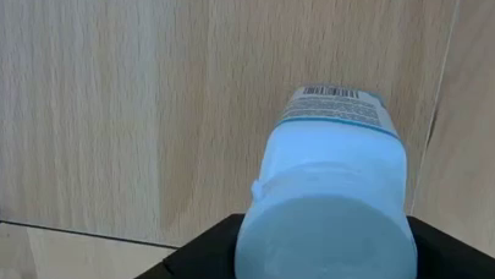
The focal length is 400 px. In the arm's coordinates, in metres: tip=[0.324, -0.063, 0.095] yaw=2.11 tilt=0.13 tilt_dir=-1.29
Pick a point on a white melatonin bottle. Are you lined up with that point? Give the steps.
White melatonin bottle: at (330, 231)
Spot straight below the gripper: (323, 236)
Gap right in the image ≈ 0.003 m
Gap up in the image ≈ 0.016 m
Image right, in the arm's axes = (cos(yaw), sin(yaw)) = (cos(2.11), sin(2.11)) = (-0.513, 0.858)
Image up, in the arm's axes = (-sin(yaw), cos(yaw)) = (-0.858, -0.513)
Move = gap right * image right + gap up * image up = 0.003 * (-0.513, 0.858) + 0.016 * (-0.858, -0.513) = (-0.015, -0.006) m
Target = tip + move = (0.324, -0.063) + (-0.015, -0.006) = (0.309, -0.069) m
Distance to move = sqrt((-0.015)^2 + (-0.006)^2) = 0.016 m
Lined up (within 0.02 m)? 0.016 < 0.02, so yes
